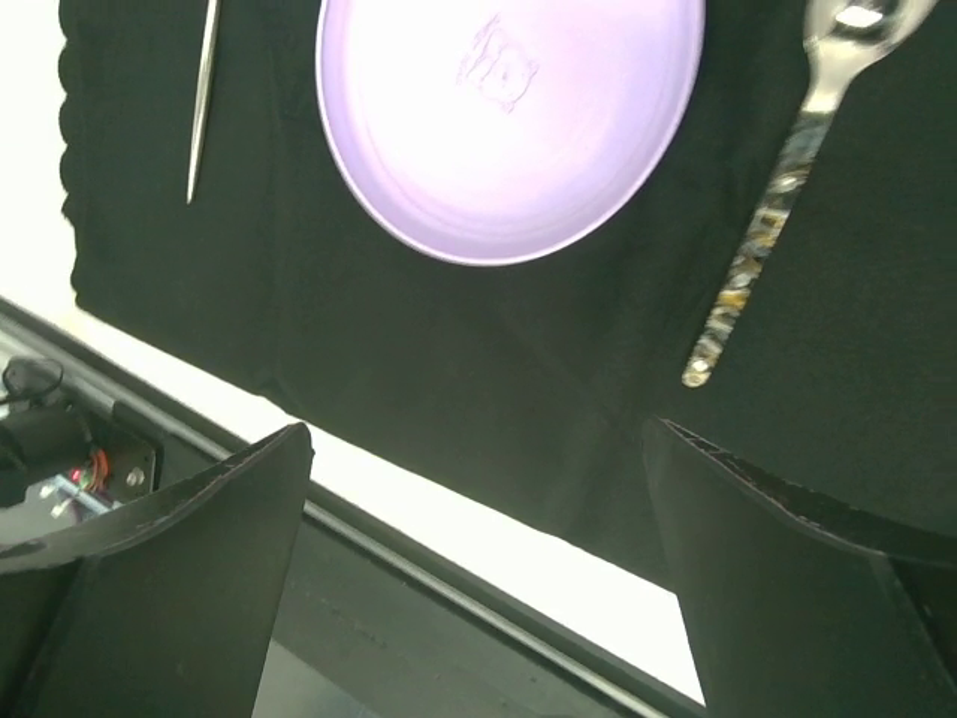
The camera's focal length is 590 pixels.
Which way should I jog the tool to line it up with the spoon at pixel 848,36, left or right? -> Right
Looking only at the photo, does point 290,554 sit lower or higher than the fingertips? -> Lower
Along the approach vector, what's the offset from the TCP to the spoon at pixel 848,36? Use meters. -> ~0.174 meters
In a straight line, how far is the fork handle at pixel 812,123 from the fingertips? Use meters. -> ~0.217 meters
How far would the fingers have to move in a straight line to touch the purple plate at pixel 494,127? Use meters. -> ~0.215 meters
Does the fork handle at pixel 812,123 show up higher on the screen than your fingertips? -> Yes
